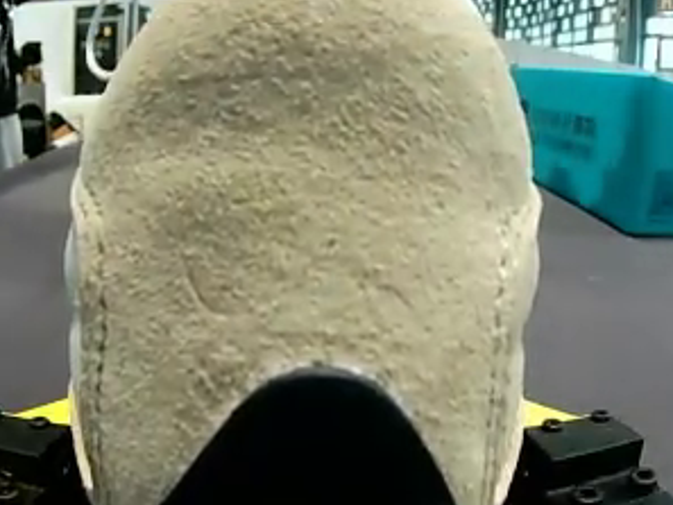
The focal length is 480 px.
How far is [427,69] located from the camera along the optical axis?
6.0 cm

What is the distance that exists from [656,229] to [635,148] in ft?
0.256

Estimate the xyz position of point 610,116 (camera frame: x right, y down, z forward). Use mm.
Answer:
(260, -121, 382)

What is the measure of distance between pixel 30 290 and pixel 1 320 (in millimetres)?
32

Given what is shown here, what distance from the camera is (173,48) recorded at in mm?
58

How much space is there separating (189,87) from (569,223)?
401mm

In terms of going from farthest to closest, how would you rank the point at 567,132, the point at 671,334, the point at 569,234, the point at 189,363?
1. the point at 567,132
2. the point at 569,234
3. the point at 671,334
4. the point at 189,363

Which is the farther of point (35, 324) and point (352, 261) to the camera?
point (35, 324)

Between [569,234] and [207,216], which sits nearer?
[207,216]

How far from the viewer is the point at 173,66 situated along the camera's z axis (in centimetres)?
5.8

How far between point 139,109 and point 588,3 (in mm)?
6892

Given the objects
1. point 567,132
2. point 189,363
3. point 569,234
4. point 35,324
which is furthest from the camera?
point 567,132

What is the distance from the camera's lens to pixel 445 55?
0.061 m

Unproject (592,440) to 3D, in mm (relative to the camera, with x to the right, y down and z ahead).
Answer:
(48, 35, 74)

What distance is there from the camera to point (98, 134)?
6.1 cm

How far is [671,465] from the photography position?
12.4 centimetres

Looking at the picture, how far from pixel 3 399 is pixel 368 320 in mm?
151

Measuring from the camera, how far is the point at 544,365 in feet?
0.617

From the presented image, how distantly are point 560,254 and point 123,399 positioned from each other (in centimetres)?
32.0

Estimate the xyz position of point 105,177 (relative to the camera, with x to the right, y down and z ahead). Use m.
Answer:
(-0.032, -0.010, 0.060)

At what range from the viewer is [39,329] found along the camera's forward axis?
0.180 m

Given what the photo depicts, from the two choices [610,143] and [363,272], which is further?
[610,143]

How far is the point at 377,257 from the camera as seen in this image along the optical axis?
0.058 m
